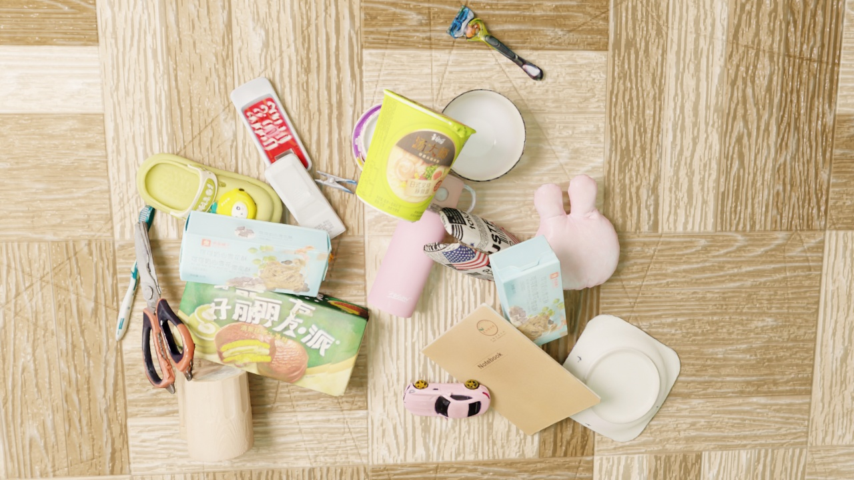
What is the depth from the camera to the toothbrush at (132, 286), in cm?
81.6
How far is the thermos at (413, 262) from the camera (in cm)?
81.6
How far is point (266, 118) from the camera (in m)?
0.792
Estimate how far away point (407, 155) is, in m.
0.631
